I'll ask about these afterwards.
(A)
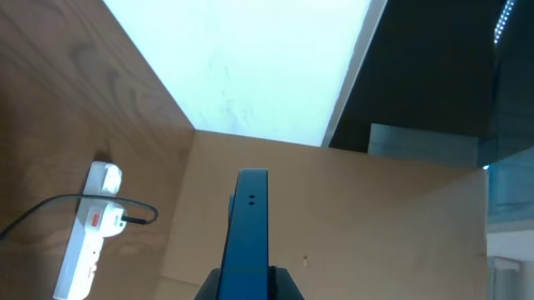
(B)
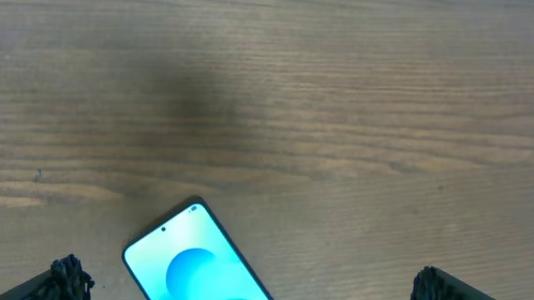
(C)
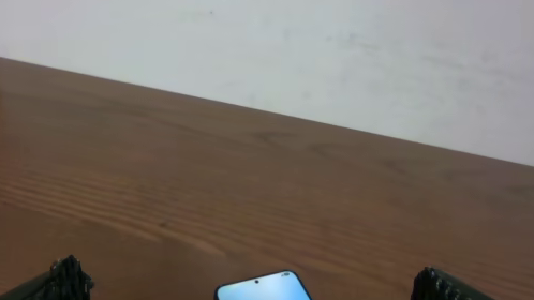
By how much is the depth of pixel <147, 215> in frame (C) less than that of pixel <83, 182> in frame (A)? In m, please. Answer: 0.168 m
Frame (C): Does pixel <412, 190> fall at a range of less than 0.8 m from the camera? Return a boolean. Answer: true
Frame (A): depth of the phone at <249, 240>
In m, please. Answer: 0.087 m
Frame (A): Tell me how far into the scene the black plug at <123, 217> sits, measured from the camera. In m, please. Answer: 0.518 m
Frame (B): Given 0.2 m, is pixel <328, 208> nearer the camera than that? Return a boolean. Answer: false
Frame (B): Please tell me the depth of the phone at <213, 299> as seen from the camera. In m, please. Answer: 0.256 m
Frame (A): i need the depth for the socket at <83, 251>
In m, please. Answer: 0.488 m
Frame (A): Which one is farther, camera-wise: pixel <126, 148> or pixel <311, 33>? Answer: pixel <126, 148>
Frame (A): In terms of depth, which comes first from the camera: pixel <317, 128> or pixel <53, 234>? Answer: pixel <53, 234>
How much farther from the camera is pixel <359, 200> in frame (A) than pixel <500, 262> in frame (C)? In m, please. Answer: 0.494 m
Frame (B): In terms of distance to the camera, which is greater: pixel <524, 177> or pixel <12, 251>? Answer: pixel <524, 177>
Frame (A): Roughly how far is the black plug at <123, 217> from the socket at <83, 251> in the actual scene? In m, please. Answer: 0.073 m
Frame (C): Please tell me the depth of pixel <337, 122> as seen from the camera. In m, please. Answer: 0.620 m
